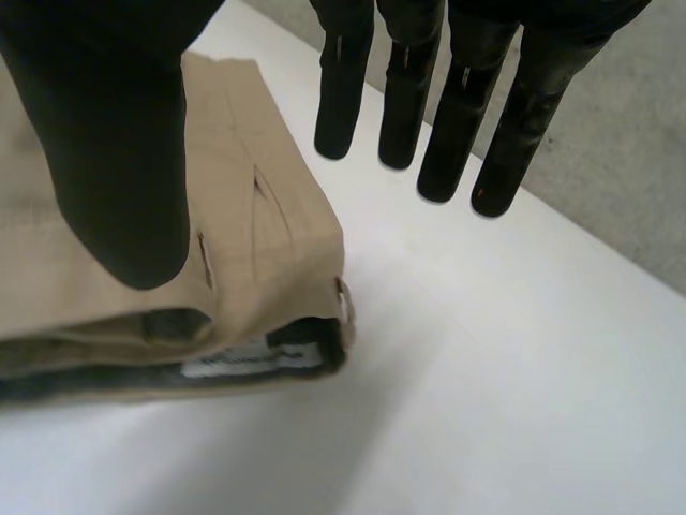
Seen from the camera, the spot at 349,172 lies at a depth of 520mm.
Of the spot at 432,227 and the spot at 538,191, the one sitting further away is the spot at 538,191.
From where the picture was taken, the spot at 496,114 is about 633mm away.
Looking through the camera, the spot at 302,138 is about 546mm away.
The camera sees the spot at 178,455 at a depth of 267mm.
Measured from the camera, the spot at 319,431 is 303mm away.
